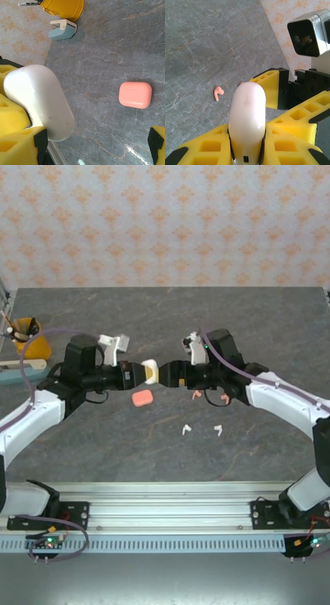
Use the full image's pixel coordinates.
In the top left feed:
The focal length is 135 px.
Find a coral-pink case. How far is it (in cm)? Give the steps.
Pixel: (135, 95)
Edge pixels: (118, 94), (151, 95)
Size in pixels = √((151 − 118)² + (95 − 94)²) = 33 px
True size ≈ 5.8 cm
Distance = focal length × true size / size in pixels = 135 × 5.8 / 33 = 23.7 cm
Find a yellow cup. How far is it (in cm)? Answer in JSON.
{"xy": [63, 7], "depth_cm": 40.7}
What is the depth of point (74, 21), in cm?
45.8
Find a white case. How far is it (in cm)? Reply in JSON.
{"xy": [37, 99], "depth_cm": 8.2}
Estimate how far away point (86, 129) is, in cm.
32.2
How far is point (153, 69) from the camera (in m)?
0.232
